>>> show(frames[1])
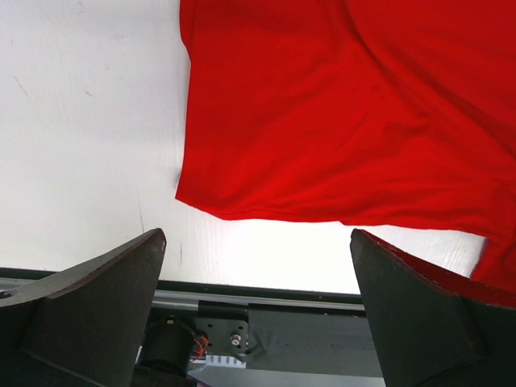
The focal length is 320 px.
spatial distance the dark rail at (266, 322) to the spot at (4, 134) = 356 mm.
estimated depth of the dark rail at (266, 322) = 415 mm.
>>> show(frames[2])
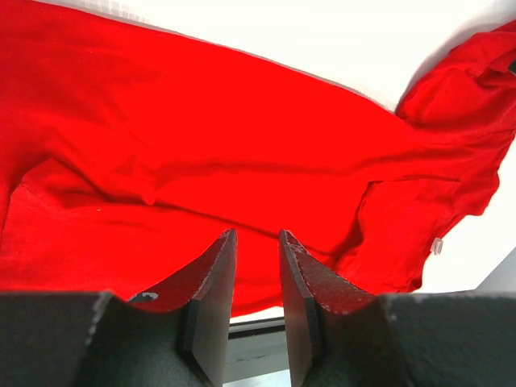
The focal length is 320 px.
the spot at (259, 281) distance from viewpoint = 368 mm.
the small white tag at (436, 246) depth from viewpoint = 484 mm.
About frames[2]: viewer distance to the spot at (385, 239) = 424 mm.
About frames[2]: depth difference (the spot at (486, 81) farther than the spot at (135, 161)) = 85 mm.
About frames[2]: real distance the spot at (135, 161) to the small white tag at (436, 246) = 452 mm.
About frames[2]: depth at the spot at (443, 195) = 419 mm.
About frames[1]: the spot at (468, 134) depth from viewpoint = 278 mm.
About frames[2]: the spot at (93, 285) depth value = 294 mm.
